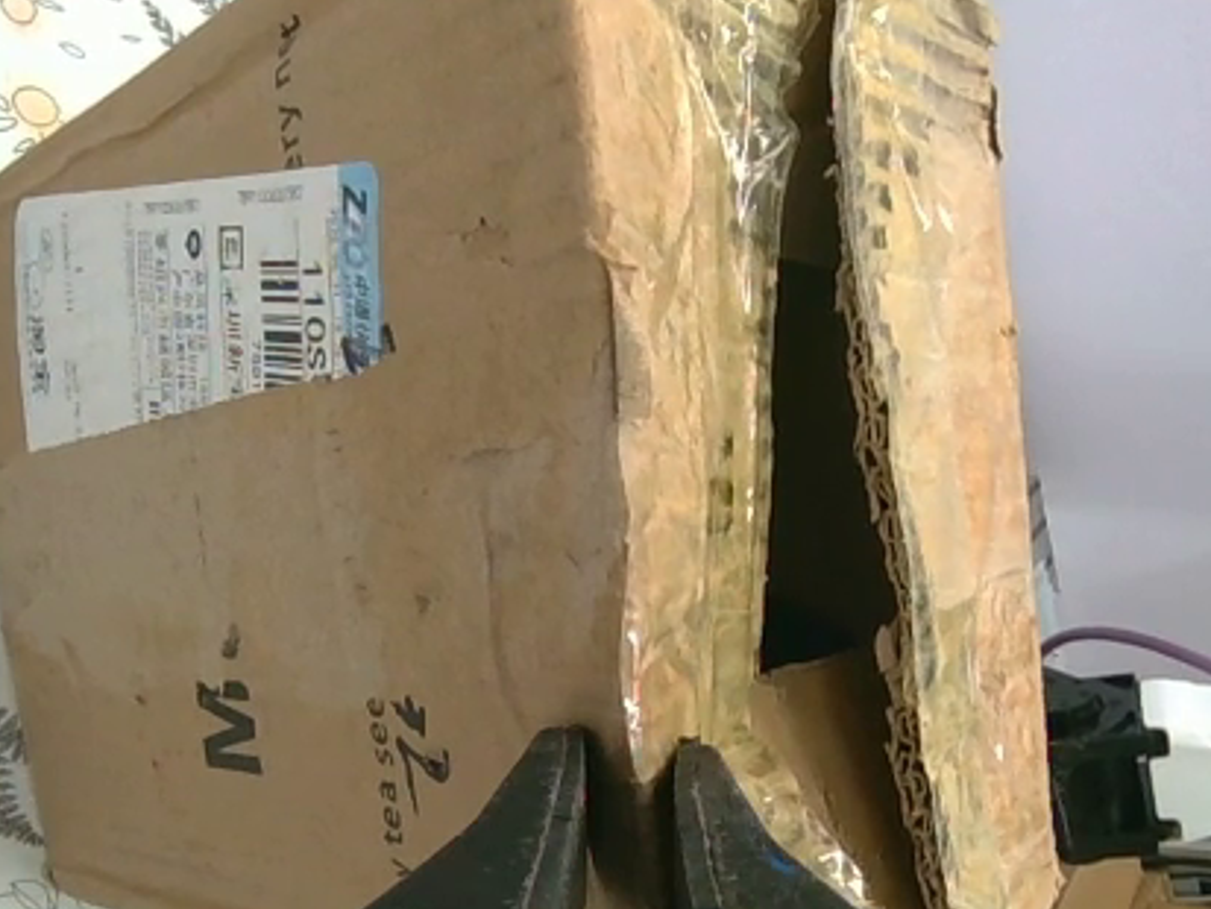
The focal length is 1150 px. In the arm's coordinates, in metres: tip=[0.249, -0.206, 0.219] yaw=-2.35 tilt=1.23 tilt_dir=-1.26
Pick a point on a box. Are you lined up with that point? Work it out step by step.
Box: at (388, 335)
Going straight down, the gripper lands at: (297, 759)
Gap right in the picture ≈ -0.020 m, after correcting for the viewing angle (in raw pixels, the point is right of the landing spot)
Gap up in the picture ≈ 0.057 m
Picture right, in the arm's axes = (cos(yaw), sin(yaw)) = (cos(-2.35), sin(-2.35)) = (-0.703, -0.711)
Picture up, in the arm's axes = (-sin(yaw), cos(yaw)) = (0.711, -0.703)
Move = gap right * picture right + gap up * picture up = -0.020 * (-0.703, -0.711) + 0.057 * (0.711, -0.703) = (0.055, -0.026) m
New position = tip + move = (0.249, -0.206) + (0.055, -0.026) = (0.304, -0.232) m
Length of the move = sqrt(0.055^2 + (-0.026)^2) = 0.061 m
Lined up (within 0.02 m)? 0.061 >= 0.02, so no
